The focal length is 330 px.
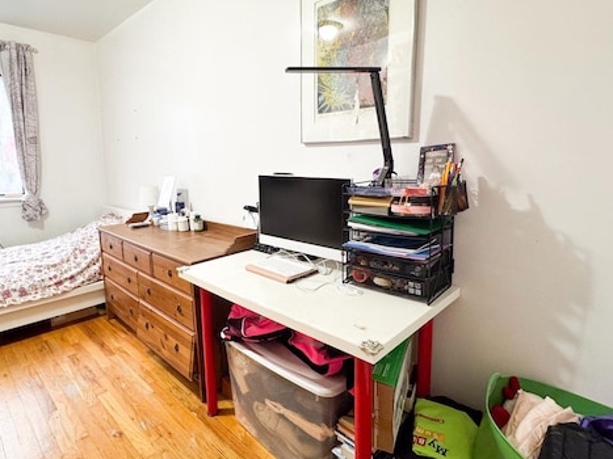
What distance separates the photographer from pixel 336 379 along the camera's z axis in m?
1.20

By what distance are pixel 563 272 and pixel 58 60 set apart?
4.30 meters

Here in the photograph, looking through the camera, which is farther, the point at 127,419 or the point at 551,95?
the point at 127,419

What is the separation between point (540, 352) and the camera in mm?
1227

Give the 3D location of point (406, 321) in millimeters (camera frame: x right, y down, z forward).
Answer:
(293, 275, 1054)

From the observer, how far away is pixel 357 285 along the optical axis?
1.33m

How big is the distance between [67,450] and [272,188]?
1.45m

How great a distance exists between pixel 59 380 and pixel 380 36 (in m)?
2.43

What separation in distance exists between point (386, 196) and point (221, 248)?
1005 mm

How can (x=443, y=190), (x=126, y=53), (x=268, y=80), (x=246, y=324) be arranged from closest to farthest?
(x=443, y=190)
(x=246, y=324)
(x=268, y=80)
(x=126, y=53)

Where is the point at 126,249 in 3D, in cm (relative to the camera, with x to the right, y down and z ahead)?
(-118, 13, 208)

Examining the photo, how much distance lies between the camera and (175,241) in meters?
1.95

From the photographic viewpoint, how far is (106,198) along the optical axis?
143 inches

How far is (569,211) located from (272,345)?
113 cm

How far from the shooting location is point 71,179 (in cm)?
336

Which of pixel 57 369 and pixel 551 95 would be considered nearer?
pixel 551 95

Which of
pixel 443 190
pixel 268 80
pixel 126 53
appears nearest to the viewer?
pixel 443 190

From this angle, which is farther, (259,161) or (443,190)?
(259,161)

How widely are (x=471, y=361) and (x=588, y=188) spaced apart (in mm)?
729

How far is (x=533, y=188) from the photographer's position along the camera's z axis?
1160mm

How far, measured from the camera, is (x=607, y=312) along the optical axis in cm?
110

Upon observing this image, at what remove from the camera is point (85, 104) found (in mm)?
3360

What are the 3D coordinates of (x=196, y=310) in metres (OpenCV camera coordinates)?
(-0.53, 0.38, 1.57)
